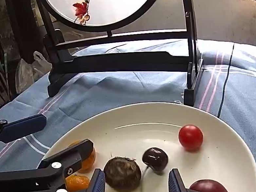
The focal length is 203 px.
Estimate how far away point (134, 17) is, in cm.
34.9
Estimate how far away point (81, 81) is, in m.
0.472
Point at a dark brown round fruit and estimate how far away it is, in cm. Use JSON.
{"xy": [122, 173], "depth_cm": 21.7}
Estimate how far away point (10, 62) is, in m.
1.466
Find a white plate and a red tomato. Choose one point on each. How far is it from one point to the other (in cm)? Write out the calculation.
White plate: pixel (245, 149), depth ≈ 19.5 cm
Red tomato: pixel (190, 137), depth ≈ 23.6 cm
Offset in the image plane ≈ 5.3 cm
Depth offset = 23.6 − 19.5 = 4.1 cm
Straight-line distance = √(offset in the image plane² + depth offset²) = √(5.3² + 4.1²) = 6.7 cm
